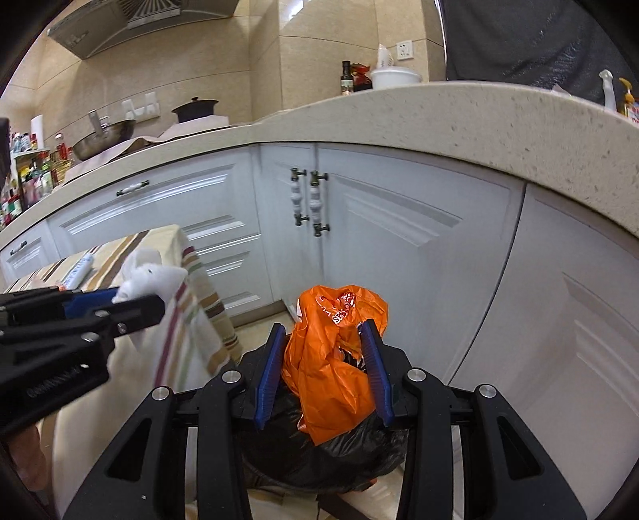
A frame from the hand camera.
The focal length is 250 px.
sensor-to-pixel (x=446, y=316) distance: 24.4 cm
pixel (x=186, y=283) distance from lens: 31.8 cm
pixel (x=336, y=165)-pixel (x=244, y=215) closer to camera: Pixel (x=336, y=165)
depth offset pixel (x=260, y=223) relative to pixel (x=450, y=312): 59.5 cm
straight-line distance pixel (x=446, y=316) to pixel (x=244, y=215): 71.5 cm
pixel (x=149, y=115) camera distance: 78.7 cm
